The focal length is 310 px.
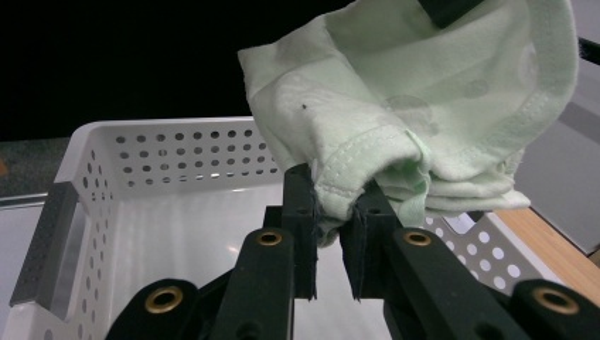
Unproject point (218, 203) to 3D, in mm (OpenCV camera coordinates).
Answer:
(-79, 33, 299)

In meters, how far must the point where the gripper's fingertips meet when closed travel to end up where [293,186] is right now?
0.02

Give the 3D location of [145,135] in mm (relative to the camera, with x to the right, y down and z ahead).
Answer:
(-126, -28, 250)

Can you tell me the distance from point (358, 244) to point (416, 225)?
0.05 metres

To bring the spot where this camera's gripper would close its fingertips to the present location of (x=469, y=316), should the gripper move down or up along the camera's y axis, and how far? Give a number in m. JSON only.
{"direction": "down", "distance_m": 0.017}

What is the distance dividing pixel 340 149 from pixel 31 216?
0.29m

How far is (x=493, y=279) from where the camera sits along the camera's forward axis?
0.23 metres

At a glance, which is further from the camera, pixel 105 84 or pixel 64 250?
pixel 105 84

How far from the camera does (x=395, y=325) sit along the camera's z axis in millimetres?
71

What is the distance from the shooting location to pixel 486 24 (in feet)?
0.33

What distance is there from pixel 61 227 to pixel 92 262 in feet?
0.14

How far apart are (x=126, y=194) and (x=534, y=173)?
1454 millimetres

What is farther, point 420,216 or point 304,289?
point 420,216

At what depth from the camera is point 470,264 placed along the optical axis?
244 mm

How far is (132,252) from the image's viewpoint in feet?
0.81

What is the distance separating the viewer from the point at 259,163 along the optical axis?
307mm

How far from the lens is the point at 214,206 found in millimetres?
296

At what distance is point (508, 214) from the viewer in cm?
39.6

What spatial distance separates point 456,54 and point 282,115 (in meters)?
0.07

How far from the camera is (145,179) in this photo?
0.27 metres

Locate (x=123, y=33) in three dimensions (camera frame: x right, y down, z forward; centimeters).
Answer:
(-32.4, -25.1, 56.3)

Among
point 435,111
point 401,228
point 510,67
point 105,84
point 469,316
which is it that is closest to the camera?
point 469,316

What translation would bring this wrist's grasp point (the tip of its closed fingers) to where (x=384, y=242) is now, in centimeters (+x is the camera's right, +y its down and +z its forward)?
(1.2, 1.2, -3.6)

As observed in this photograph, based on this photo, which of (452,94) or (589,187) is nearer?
(452,94)

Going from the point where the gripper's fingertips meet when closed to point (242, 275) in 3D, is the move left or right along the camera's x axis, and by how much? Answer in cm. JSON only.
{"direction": "left", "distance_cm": 2.0}

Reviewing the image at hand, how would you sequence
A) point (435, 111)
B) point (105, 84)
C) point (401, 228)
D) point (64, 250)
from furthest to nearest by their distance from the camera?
point (105, 84)
point (64, 250)
point (435, 111)
point (401, 228)

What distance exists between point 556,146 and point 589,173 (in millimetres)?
134
